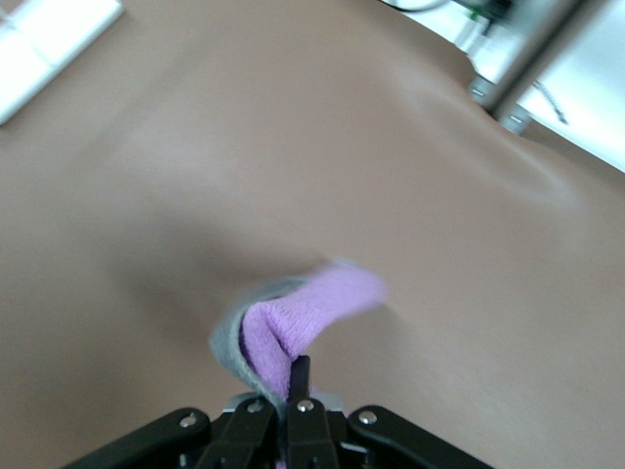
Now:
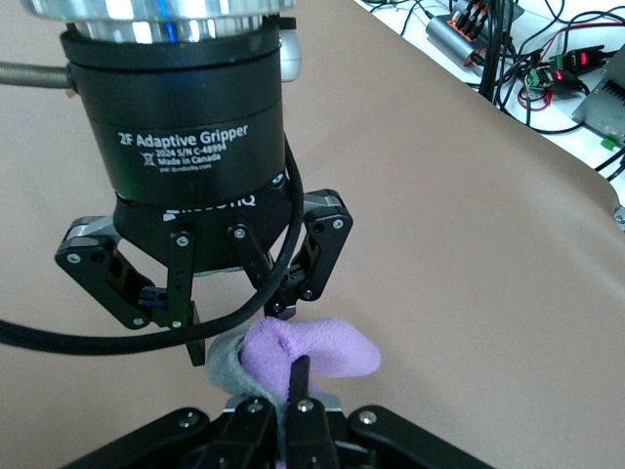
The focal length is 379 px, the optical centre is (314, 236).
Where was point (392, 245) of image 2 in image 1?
[253, 151]
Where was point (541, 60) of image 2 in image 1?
out of view
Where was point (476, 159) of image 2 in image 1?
[335, 49]
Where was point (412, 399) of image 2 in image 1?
[280, 291]
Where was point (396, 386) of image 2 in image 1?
[265, 282]
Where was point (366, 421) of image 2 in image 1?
on the gripper
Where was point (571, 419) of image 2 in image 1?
[424, 283]
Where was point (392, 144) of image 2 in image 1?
[248, 45]
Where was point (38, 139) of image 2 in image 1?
out of view
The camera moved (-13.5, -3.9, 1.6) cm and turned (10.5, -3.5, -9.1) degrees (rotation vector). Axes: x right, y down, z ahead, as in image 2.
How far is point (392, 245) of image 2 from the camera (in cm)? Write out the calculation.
In image 1: (253, 151)
Lens distortion: small
Corrected for the turn = (253, 151) rotated by (-10.5, 3.5, 9.1) degrees = (286, 215)
Shift in x = 286 - 392 = -106 px
Pixels from centre = 286 - 314 = -28 px
Depth = (focal length × move right - pixels from centre × move ahead) / shift = (379 × (-13.5) - (-28) × 1.6) / (-106) = (-5116.5 - (-44.8)) / (-106) = -5071.7 / (-106) = 47.8 cm
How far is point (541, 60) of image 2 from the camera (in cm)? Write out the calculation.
In image 1: out of view, so can't triangulate
Estimated depth ≈ 61.5 cm
